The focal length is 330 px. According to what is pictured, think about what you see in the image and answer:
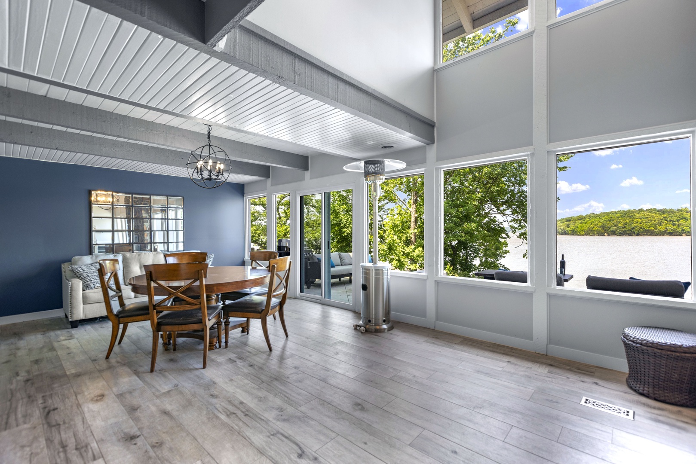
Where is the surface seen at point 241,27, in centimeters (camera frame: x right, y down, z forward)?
(-69, -132, 211)

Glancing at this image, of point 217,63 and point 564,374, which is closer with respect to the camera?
point 217,63

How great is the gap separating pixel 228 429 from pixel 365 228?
3.32 metres

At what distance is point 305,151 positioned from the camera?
5.55 m

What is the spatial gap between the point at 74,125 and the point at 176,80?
5.09 ft

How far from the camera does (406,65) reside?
3582mm

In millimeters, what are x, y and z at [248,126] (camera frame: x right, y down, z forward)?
(-1120, -1185, 3660)

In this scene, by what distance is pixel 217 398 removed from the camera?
95.0 inches

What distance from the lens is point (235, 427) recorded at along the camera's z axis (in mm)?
2059

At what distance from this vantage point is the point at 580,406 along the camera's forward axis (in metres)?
2.29

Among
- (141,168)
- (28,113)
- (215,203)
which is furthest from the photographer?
(215,203)

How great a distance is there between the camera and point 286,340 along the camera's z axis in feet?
12.0

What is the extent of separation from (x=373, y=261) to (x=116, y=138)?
3371mm

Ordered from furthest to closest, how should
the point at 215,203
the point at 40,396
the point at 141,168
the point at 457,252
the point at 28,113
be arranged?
1. the point at 215,203
2. the point at 141,168
3. the point at 457,252
4. the point at 28,113
5. the point at 40,396

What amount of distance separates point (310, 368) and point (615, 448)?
2.14 meters

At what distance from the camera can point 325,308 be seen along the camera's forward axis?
5.24m

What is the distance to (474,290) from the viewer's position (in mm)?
3793

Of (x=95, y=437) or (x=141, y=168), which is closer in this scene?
(x=95, y=437)

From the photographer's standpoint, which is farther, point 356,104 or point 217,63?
point 356,104

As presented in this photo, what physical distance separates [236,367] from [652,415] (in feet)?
10.3

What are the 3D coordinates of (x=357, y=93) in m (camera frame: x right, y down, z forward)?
(0.08, -1.26, 2.95)

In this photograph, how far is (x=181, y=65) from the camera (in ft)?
7.61

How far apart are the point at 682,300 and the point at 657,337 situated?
48 centimetres
